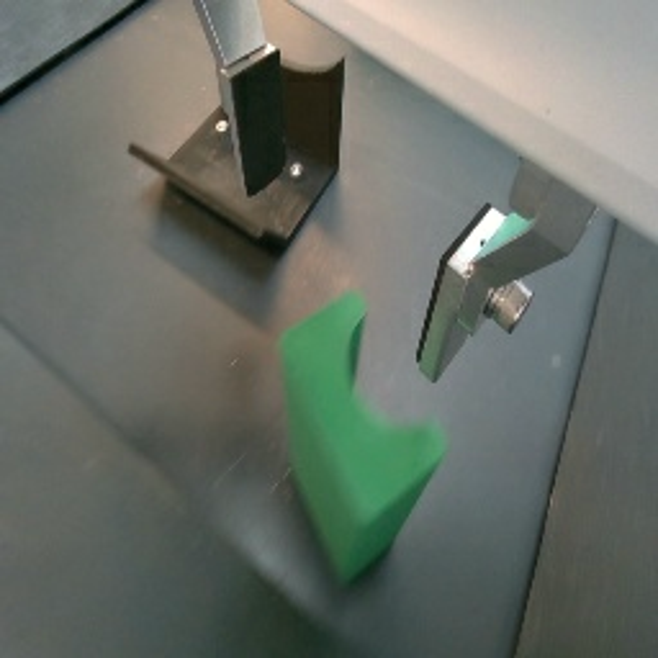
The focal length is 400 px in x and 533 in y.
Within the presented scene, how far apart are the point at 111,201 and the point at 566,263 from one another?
35.5 centimetres

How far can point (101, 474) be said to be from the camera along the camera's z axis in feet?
0.66

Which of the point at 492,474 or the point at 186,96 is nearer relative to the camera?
the point at 492,474

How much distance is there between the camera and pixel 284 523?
0.720 feet

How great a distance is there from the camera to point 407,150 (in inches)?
13.81

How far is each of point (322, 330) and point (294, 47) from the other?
1.128ft

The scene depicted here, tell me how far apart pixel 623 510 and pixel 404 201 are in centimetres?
21.0

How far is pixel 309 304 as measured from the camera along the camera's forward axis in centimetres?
28.0

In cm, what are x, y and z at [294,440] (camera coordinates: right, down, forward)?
(-1.3, 4.0, 19.1)

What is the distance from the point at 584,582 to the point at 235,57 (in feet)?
0.74

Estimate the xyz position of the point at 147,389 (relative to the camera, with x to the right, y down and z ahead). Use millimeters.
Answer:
(-109, 28, 251)

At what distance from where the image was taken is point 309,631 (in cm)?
18.5

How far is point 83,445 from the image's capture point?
209 mm

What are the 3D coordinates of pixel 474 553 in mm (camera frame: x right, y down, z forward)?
(83, 91, 215)

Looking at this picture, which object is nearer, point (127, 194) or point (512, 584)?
point (512, 584)

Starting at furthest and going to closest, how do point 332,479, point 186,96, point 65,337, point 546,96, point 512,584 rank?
point 186,96
point 65,337
point 512,584
point 332,479
point 546,96

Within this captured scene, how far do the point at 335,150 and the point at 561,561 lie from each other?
0.25 metres

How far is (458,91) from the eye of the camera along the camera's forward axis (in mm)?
72

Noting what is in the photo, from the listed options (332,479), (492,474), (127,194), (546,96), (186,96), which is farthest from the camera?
(186,96)

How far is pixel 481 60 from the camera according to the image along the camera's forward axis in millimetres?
68

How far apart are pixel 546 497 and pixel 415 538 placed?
0.08m

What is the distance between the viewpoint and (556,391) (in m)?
0.26

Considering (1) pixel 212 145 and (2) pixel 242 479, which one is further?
(1) pixel 212 145
